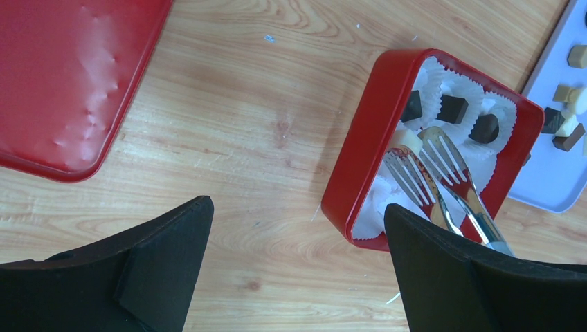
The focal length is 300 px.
Of the right or left border of the picture, which does the red box at (398, 63) sit away from?
=> left
Starting at the middle of the photo, does the path to the tray at (78, 44) head towards or away from the left border?
=> towards
